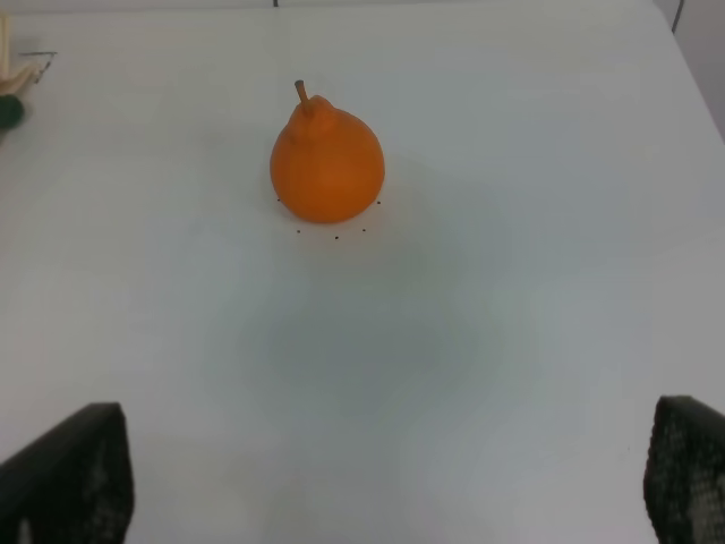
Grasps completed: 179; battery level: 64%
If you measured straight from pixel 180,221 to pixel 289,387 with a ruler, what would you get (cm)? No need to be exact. 17 cm
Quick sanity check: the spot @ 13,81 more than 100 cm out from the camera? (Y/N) N
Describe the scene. A rounded orange object with a short stem sits on a plain, pale, slightly shiny surface, with a few small dark dots near its base. Two dark gripper fingers show at the lower corners. Something beige and dark green is partly visible at the upper left edge.
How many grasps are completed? 179 grasps have been completed.
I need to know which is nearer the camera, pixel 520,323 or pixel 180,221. Pixel 520,323
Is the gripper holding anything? No, the gripper is open and isn't holding or touching anything.
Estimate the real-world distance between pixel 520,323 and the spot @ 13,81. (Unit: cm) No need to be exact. 48 cm
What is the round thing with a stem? An orange pear-shaped fruit, possibly fake
